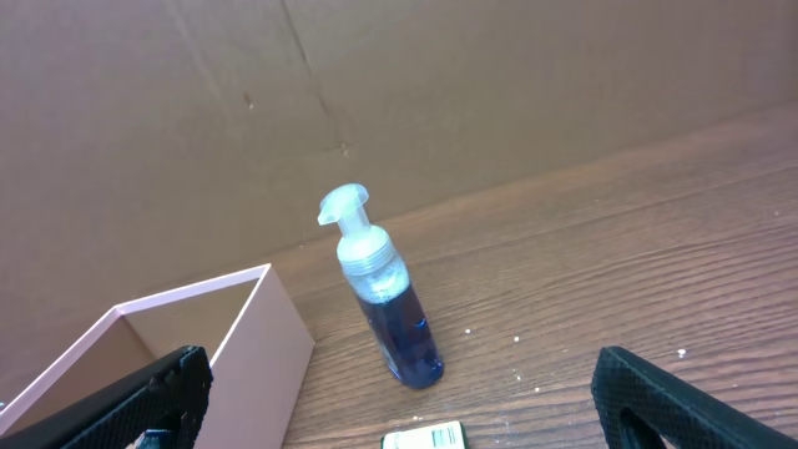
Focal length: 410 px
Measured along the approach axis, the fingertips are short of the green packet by 0.105 m.
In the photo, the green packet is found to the right of the gripper.
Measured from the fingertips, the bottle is 0.192 m away.
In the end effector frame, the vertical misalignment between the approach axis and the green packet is 0.154 m down.
